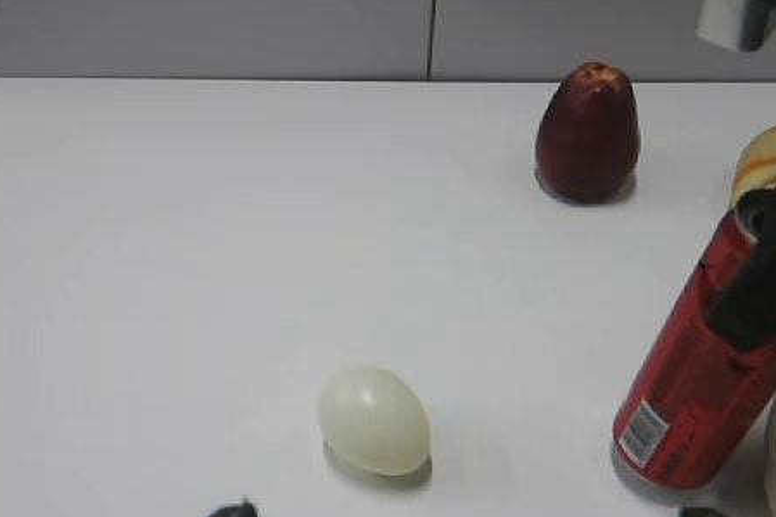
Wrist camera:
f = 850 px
Query: will need to grip the dark red fruit, how wide is it
Result: 6 cm wide.
Query: Give me the direct distance from the cola at (x=695, y=370) to the dark red fruit at (x=588, y=132).
Result: The distance is about 23 cm.
Query: Depth estimate for the cola, please.
Result: I'd say 34 cm.
